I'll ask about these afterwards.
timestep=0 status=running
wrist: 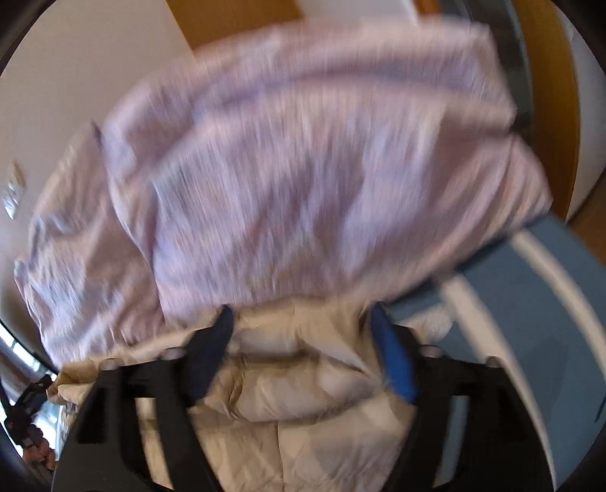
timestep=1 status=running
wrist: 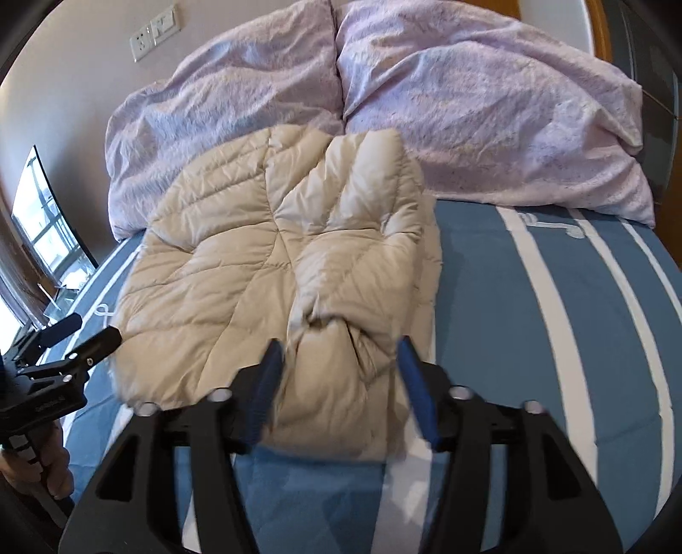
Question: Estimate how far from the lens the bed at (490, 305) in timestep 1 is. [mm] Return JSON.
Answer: {"estimate_mm": 201}

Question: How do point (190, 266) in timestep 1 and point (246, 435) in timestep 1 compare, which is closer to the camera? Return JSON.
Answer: {"estimate": "point (246, 435) in timestep 1"}

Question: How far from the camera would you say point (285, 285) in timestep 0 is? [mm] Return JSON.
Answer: {"estimate_mm": 227}

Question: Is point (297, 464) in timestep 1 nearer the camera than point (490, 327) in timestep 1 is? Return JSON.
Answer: {"estimate": true}

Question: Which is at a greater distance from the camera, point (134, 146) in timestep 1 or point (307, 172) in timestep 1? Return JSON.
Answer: {"estimate": "point (134, 146) in timestep 1"}

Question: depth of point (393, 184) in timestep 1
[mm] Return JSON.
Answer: {"estimate_mm": 176}

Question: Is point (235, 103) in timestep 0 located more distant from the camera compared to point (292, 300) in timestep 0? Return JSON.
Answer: {"estimate": false}

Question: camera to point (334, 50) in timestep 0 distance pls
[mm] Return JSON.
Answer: {"estimate_mm": 154}

